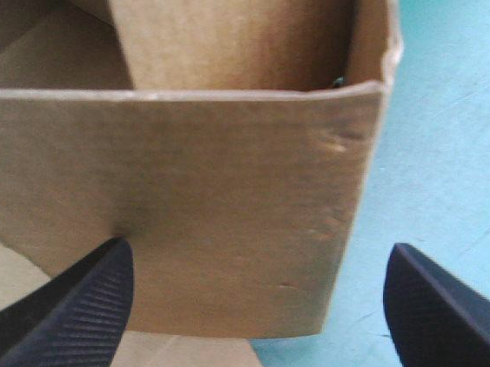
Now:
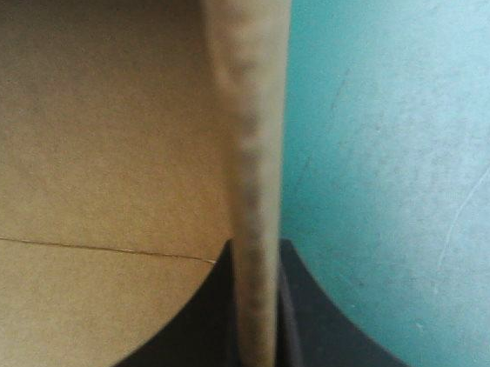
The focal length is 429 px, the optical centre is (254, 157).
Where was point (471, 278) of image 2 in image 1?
[421, 153]
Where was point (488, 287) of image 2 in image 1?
[430, 160]
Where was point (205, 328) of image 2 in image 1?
on the gripper
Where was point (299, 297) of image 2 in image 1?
on the gripper
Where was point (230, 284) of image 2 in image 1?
on the gripper
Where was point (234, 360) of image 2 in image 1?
on the gripper
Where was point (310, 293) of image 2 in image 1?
on the gripper
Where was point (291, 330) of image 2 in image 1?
on the gripper
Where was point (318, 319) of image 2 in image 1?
on the gripper
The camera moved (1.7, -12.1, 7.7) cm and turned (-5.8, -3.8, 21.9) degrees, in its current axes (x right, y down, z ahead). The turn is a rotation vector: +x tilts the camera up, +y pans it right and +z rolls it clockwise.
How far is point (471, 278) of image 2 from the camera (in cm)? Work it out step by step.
In image 1: (421, 153)
Lens distortion: small
Corrected for the turn = (421, 153) rotated by (5.8, 3.8, -21.9) degrees = (434, 39)
Disparity in y = 39 − 278 = -239 px
Pixels from centre = 39 − 157 = -118 px
Depth = (focal length × move down − pixels from centre × move ahead) / disparity = (429 × (-12.1) − (-118) × 7.7) / (-239) = (-5190.9 − (-908.6)) / (-239) = -4282.3 / (-239) = 17.9 cm
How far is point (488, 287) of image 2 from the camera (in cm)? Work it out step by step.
In image 1: (430, 160)
Lens distortion: small
Corrected for the turn = (430, 160) rotated by (5.8, 3.8, -21.9) degrees = (445, 43)
Disparity in y = 43 − 287 = -244 px
Pixels from centre = 43 − 157 = -114 px
Depth = (focal length × move down − pixels from centre × move ahead) / disparity = (429 × (-12.1) − (-114) × 7.7) / (-244) = (-5190.9 − (-877.8)) / (-244) = -4313.1 / (-244) = 17.7 cm
